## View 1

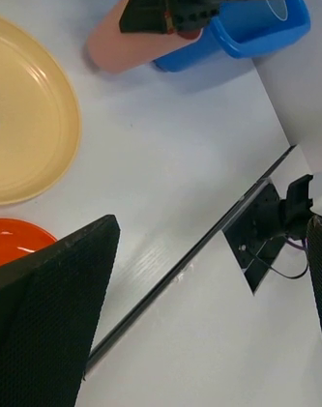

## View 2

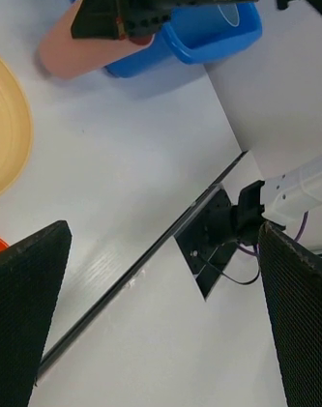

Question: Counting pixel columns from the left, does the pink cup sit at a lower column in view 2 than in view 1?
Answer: yes

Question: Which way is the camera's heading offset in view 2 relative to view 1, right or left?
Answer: right

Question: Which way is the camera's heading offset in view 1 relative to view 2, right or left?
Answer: left

